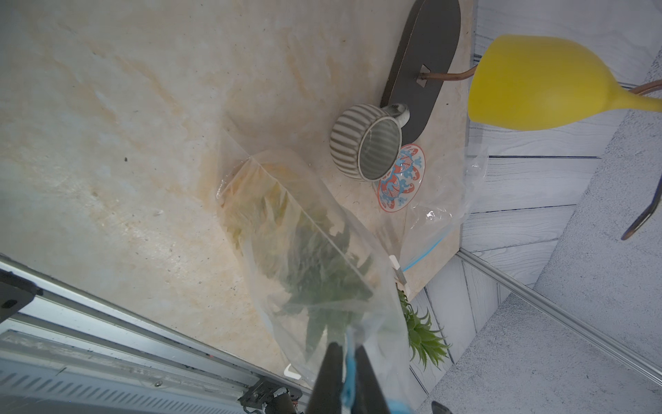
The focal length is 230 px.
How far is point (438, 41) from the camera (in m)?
0.378
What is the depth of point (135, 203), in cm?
25.3
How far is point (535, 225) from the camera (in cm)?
63.2
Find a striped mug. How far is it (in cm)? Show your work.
Location: (373, 161)
Edge pixels: (332, 128), (400, 147)
Size in the image = √((400 - 332)² + (147 - 128)²) = 71 px
True size ≈ 10.7 cm
Depth = focal length · true size / size in the image = 230 · 10.7 / 71 = 34.7 cm
